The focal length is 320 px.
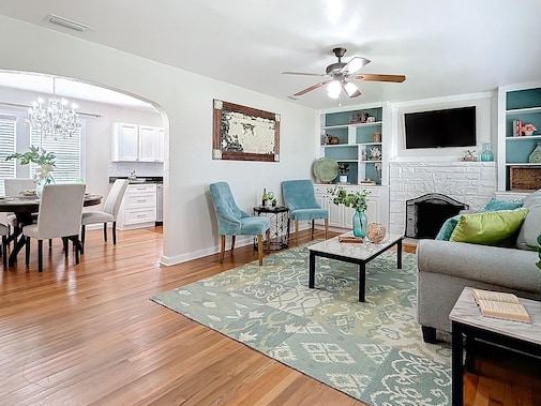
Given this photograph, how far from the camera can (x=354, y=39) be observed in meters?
2.88

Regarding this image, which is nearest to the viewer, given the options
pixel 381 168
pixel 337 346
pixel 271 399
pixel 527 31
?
pixel 271 399

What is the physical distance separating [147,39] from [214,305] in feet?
8.66

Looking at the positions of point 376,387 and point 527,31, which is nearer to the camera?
point 376,387

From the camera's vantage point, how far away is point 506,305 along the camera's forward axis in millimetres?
1528

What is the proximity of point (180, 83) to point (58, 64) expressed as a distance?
1.35 m

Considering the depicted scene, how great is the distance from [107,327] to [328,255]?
1.93 m

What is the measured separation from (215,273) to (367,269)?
183 centimetres

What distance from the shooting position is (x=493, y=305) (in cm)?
153

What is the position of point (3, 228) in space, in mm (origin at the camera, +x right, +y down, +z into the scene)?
(-3317, 308, 4269)

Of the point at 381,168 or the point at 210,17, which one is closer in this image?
the point at 210,17

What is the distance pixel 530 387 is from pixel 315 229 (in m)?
4.75

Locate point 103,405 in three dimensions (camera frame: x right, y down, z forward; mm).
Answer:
(-847, 1035, 1757)

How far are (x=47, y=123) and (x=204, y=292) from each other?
390cm

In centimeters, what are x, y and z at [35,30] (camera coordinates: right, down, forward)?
(-207, -154, 290)

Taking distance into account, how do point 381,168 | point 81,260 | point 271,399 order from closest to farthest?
1. point 271,399
2. point 81,260
3. point 381,168

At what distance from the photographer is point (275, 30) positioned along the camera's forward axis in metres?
2.78

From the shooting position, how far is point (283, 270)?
3.86 meters

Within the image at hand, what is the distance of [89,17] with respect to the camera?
2714mm

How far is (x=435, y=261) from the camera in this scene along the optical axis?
205 centimetres

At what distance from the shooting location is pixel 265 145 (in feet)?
17.8

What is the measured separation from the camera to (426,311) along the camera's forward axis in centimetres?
213

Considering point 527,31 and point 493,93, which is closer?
point 527,31
